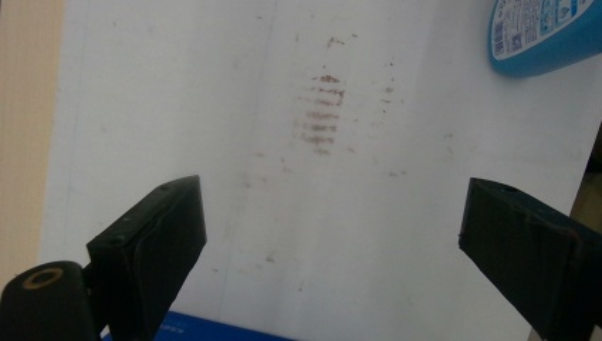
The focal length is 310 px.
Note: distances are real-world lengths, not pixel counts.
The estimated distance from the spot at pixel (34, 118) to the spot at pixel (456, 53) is 16.1 in.
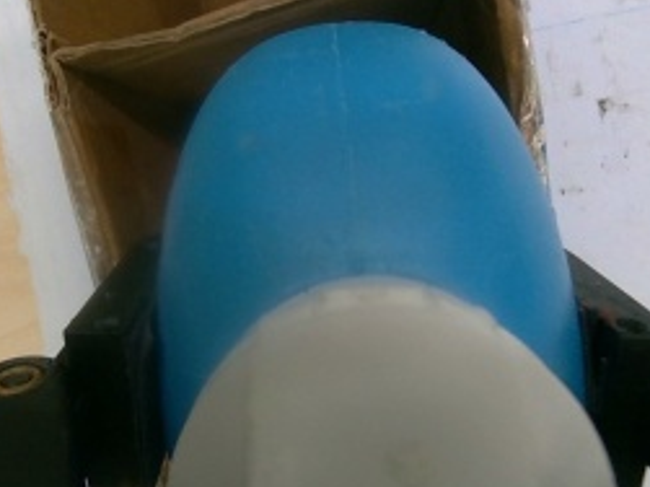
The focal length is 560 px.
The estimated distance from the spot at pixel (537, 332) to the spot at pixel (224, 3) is 9.8 in.
